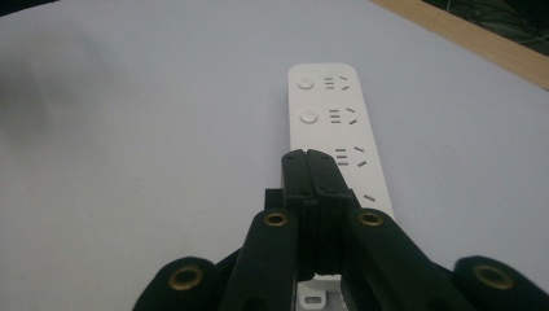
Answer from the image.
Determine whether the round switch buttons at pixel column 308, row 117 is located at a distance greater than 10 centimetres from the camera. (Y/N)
Y
